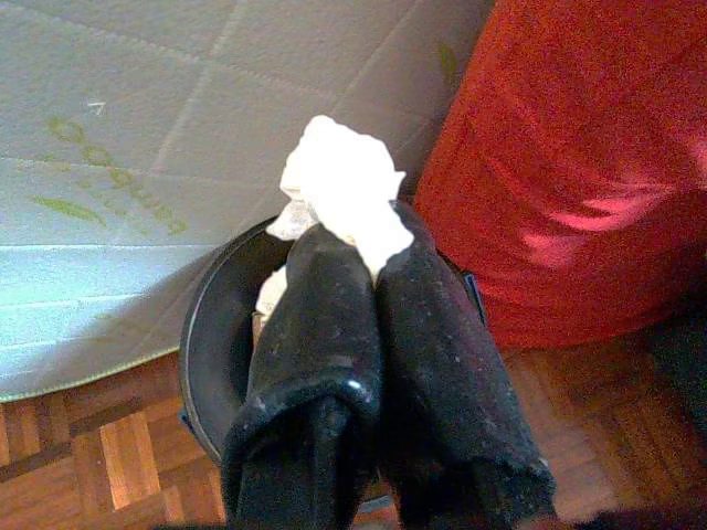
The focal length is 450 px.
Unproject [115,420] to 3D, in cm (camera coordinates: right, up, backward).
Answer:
(-39.2, -26.7, -73.7)

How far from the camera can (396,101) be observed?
0.373m

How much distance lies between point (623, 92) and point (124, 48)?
242 mm

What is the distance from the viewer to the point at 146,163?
1.043ft

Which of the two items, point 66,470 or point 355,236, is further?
point 66,470

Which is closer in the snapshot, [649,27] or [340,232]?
[340,232]

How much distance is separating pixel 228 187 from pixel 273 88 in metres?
0.116

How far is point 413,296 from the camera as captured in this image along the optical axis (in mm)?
64

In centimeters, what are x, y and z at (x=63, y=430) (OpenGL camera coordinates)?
(-47.8, -28.3, -73.8)

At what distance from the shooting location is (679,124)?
7.66 inches

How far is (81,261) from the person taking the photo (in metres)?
0.403

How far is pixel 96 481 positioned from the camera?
0.712 meters

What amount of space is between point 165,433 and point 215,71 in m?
0.647

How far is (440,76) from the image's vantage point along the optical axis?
14.37 inches

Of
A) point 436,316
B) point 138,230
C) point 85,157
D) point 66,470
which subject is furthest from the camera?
point 66,470

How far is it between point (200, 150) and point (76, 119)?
3.32 inches

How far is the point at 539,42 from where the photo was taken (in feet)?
0.709
